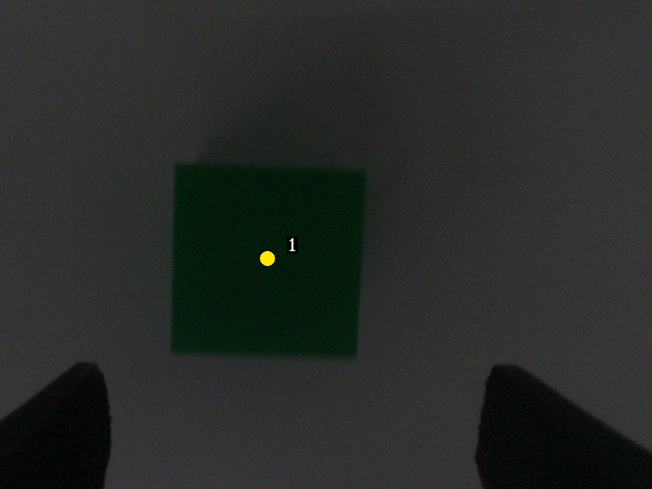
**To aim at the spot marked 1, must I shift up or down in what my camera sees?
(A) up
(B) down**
A

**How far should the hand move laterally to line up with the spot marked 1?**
Left: 0.5 cm

